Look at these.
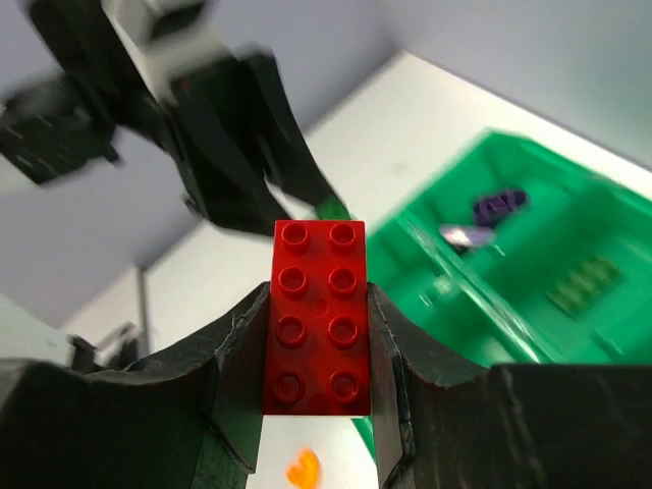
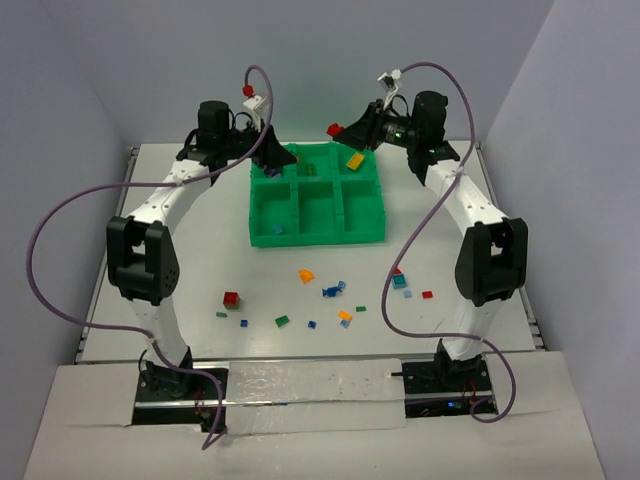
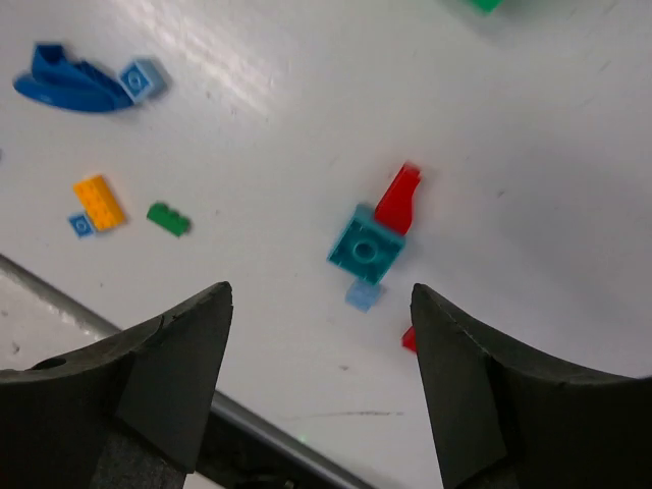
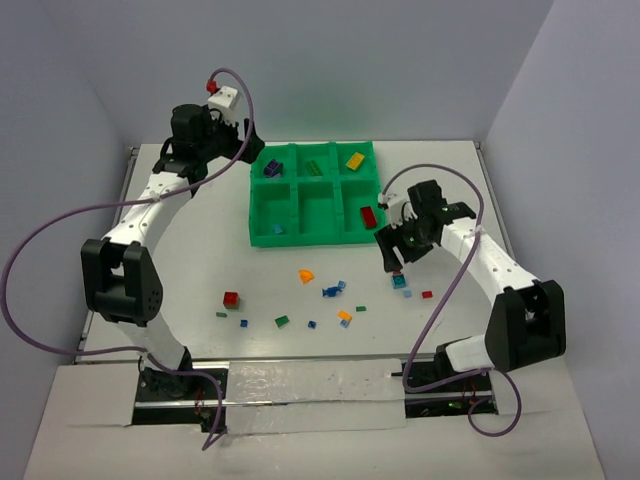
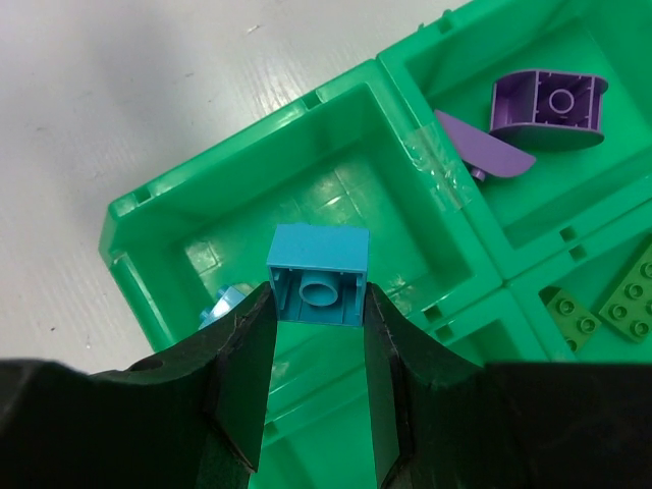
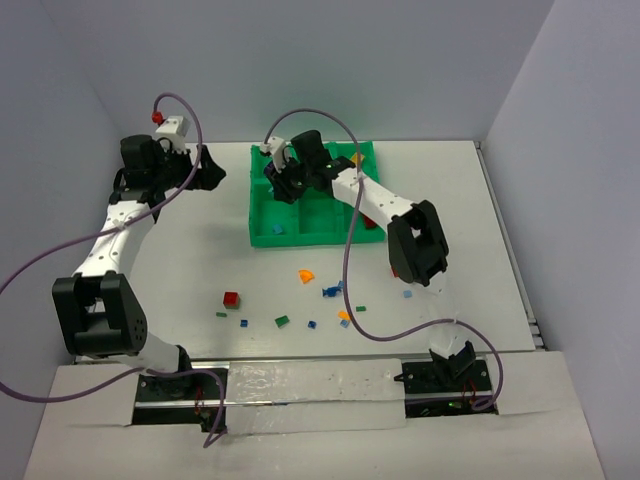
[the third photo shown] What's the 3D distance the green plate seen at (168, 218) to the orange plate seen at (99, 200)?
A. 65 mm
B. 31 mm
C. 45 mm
C

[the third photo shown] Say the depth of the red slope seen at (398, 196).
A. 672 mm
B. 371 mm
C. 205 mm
C

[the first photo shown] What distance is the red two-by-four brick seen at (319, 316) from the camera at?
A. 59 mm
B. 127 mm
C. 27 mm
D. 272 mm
B

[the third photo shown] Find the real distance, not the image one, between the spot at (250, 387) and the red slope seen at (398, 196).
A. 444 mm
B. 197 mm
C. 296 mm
B

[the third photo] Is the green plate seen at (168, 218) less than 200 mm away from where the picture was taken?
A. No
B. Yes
A

